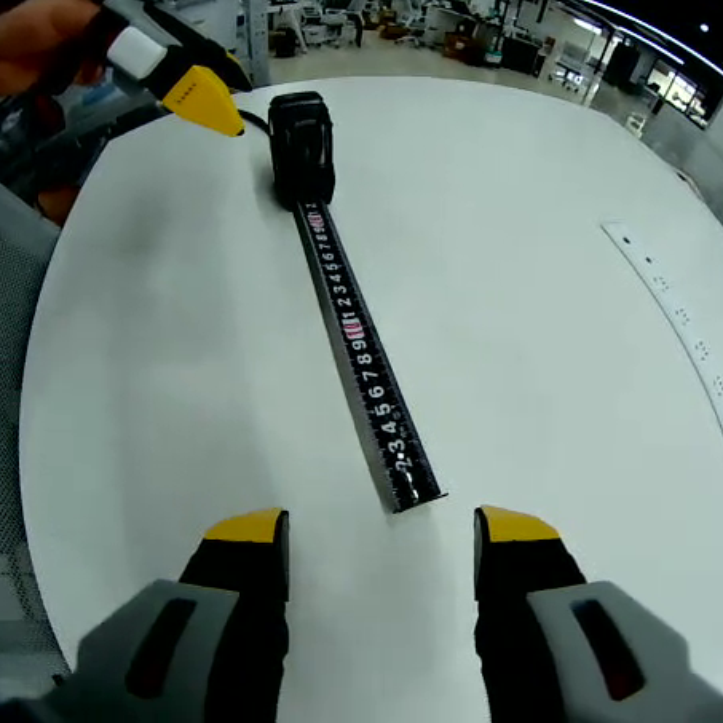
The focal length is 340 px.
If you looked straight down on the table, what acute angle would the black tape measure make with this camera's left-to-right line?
74°

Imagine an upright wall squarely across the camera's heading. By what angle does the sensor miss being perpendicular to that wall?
26°

